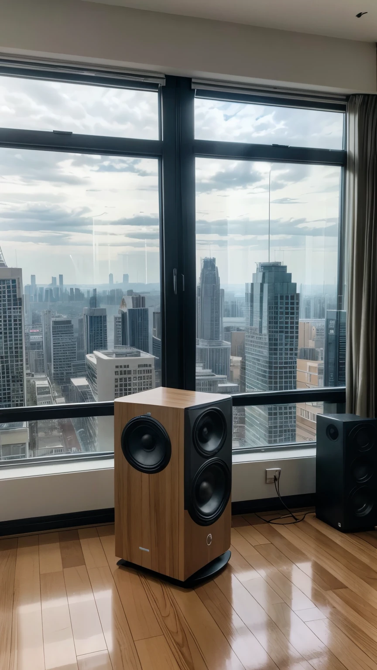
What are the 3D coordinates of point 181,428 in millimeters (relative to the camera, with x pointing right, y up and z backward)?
(-31, -395, -2064)

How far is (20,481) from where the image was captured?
2596 millimetres

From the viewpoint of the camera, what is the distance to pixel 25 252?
2666 mm

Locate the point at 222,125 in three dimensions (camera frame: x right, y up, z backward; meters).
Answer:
(0.21, 1.26, -2.93)

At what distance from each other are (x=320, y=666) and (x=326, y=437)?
131cm

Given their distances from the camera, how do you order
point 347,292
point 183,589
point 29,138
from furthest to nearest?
point 347,292 > point 29,138 > point 183,589

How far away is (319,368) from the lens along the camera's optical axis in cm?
323

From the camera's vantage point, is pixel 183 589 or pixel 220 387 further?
pixel 220 387

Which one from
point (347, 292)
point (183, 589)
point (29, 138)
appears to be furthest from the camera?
point (347, 292)

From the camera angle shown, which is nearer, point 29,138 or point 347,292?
point 29,138

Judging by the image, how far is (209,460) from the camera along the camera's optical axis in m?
2.22

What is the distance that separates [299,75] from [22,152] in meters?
1.68

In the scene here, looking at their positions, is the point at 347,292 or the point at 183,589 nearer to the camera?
the point at 183,589

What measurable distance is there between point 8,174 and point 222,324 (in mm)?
1477

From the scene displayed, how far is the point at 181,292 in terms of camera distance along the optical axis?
289 cm

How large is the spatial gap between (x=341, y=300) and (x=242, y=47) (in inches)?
64.7

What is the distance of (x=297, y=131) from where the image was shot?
3.08 m

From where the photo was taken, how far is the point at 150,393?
240 centimetres

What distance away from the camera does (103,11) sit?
2535mm

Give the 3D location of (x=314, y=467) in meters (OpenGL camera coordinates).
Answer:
(0.80, -0.84, -3.08)

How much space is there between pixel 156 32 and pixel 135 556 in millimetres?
2677

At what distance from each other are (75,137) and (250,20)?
46.3 inches

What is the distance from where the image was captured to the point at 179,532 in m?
2.09
